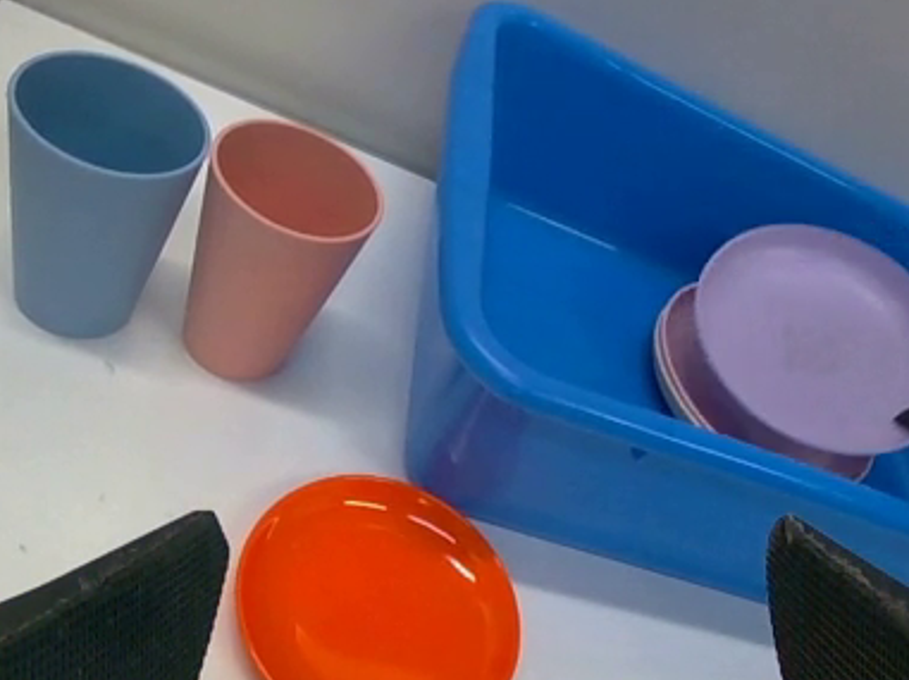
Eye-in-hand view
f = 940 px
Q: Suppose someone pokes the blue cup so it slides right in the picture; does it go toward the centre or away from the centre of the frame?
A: toward the centre
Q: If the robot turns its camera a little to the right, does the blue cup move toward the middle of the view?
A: no
